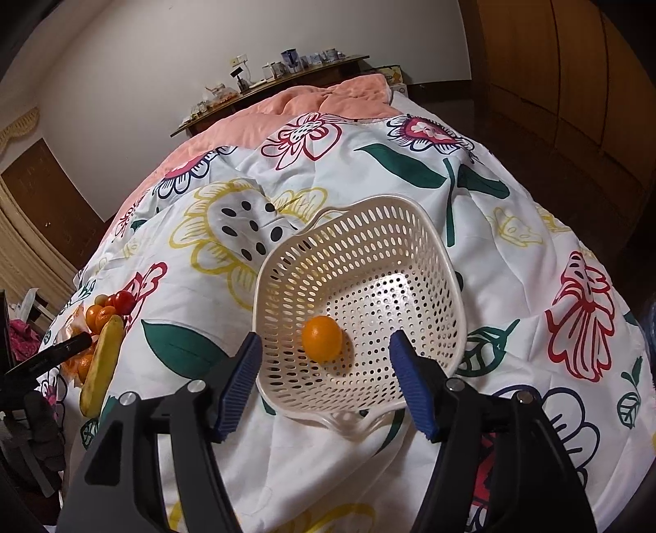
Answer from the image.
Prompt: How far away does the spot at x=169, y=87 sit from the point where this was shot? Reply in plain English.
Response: Somewhere near 177.8 cm.

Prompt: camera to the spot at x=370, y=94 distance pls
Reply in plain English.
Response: The camera is 88.7 cm from the spot at x=370, y=94.

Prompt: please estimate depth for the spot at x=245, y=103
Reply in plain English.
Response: Roughly 187.2 cm from the viewpoint.

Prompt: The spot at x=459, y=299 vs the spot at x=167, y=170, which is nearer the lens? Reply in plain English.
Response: The spot at x=459, y=299 is closer.

